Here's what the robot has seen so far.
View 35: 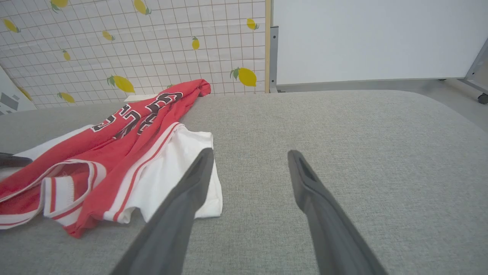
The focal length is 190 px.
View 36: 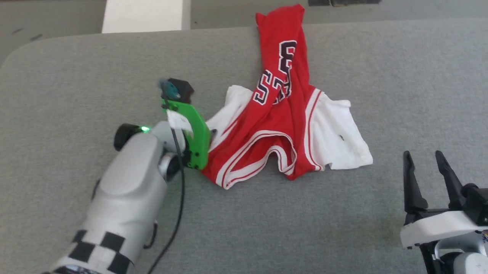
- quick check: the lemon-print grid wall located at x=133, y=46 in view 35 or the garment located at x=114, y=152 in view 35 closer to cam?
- The garment.
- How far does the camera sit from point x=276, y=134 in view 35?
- Roughly 268 millimeters.
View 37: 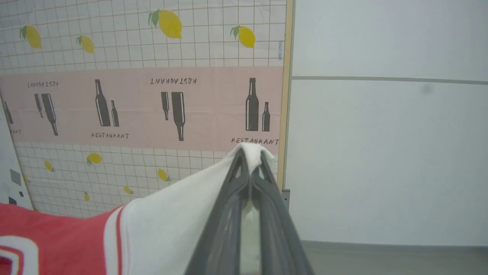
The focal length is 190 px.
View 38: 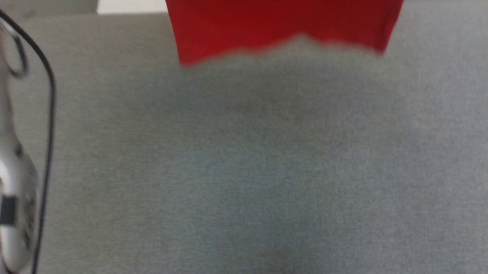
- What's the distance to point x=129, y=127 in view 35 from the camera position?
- Roughly 271 millimeters.
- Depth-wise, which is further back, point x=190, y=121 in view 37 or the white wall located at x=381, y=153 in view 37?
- The white wall located at x=381, y=153 in view 37.
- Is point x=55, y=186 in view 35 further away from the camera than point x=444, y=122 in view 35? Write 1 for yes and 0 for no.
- 0
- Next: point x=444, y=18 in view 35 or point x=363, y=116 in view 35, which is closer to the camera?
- Point x=363, y=116 in view 35.
